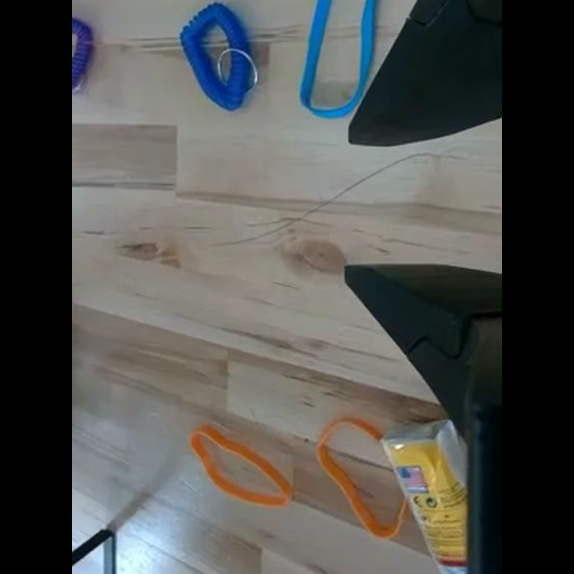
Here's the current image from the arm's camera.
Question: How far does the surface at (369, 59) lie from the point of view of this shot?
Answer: 8.8 inches

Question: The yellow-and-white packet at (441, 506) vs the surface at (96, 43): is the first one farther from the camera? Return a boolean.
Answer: false

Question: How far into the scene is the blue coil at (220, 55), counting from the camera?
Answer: 10.1 inches

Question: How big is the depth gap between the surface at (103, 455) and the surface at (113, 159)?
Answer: 2.8 inches

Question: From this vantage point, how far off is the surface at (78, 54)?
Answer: 12.1 inches

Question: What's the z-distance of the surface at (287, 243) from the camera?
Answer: 10.6 inches

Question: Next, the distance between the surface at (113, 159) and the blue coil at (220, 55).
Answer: 4.3 inches

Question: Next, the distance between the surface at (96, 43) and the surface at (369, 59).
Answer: 7.5 inches

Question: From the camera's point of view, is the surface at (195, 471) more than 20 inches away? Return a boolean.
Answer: false

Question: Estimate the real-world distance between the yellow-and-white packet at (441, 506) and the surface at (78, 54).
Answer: 13.3 inches

